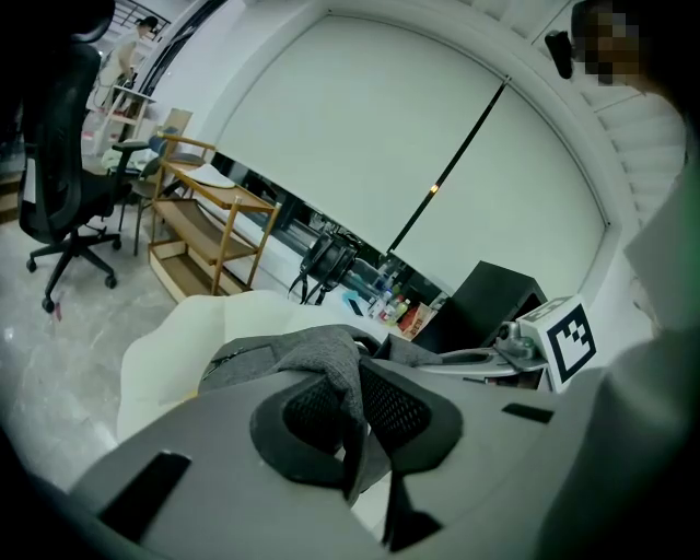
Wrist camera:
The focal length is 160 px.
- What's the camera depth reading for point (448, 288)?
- Approx. 97.7 centimetres
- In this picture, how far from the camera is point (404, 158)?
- Approx. 81.3 centimetres
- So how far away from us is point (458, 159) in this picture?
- Approx. 75.9 centimetres
